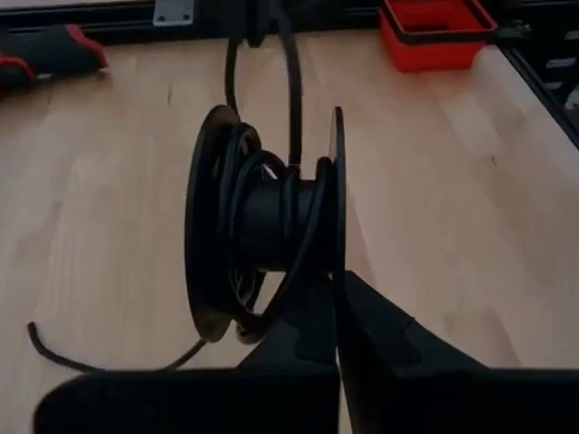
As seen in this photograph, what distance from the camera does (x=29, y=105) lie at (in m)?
0.437

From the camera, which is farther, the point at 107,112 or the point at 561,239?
the point at 107,112

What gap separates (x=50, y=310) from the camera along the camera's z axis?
0.969 feet

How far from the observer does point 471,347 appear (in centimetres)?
27.4

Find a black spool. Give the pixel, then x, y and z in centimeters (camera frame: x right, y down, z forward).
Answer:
(262,229), at (-0.8, 0.4, 11.3)

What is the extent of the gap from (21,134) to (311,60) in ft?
1.096

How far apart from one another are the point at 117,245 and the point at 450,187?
30.1cm

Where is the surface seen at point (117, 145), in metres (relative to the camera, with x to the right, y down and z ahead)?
(-0.173, -0.073, 0.399)

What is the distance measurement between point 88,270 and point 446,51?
437 mm

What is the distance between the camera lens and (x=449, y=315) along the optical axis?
0.289 m

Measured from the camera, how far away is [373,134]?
40.6 centimetres

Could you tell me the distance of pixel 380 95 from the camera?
445 mm

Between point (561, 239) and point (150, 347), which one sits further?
point (561, 239)

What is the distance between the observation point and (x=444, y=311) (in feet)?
0.952

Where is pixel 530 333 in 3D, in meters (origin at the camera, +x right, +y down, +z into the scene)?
(0.177, 0.086, 0.279)

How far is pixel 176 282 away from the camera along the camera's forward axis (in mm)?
308

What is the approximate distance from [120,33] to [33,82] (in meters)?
0.123

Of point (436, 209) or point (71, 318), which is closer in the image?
point (71, 318)
